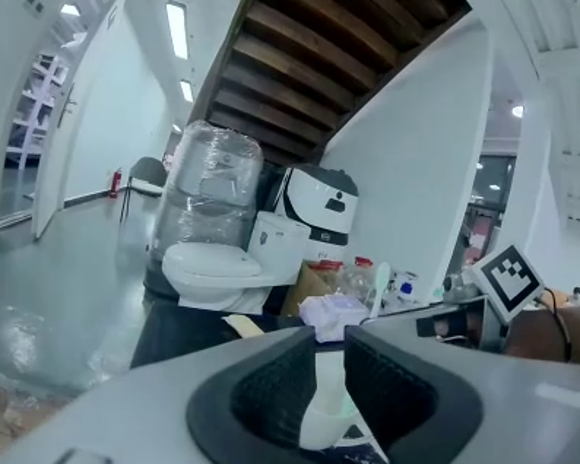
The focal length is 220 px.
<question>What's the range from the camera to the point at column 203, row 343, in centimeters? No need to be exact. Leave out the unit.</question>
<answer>33</answer>
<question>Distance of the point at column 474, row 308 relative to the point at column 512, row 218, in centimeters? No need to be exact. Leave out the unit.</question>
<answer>189</answer>
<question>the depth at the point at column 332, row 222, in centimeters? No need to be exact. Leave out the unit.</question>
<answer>151</answer>
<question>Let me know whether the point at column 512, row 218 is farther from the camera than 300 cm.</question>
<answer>No.</answer>
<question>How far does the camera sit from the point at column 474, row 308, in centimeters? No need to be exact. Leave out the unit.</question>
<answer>16</answer>
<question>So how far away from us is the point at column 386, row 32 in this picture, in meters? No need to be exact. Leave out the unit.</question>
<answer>1.20</answer>
